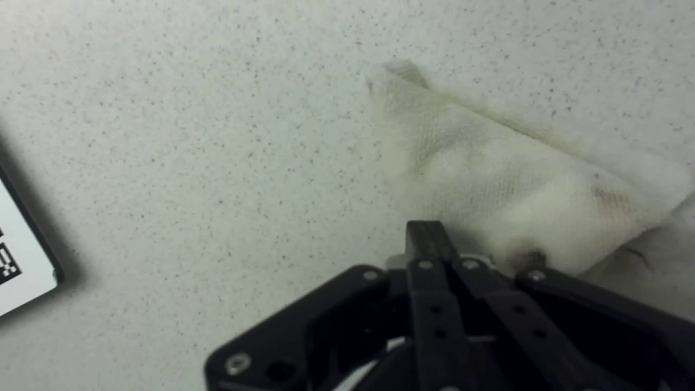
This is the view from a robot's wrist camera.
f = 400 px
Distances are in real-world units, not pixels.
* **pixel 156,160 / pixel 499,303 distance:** 9 inches
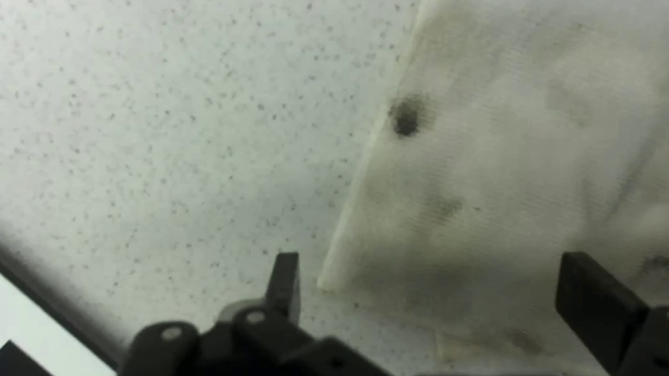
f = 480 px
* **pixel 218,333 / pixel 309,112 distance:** 4 inches
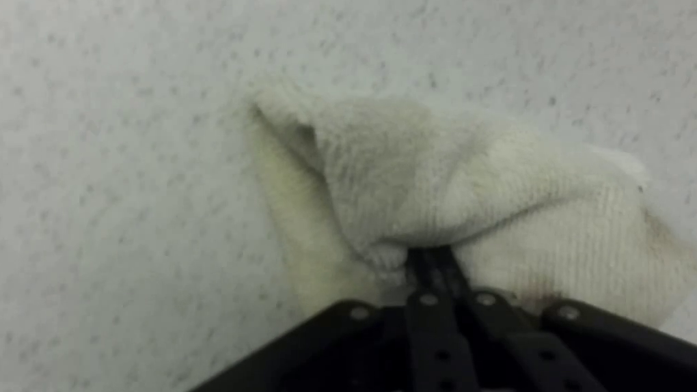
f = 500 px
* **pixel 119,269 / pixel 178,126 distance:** 2 inches
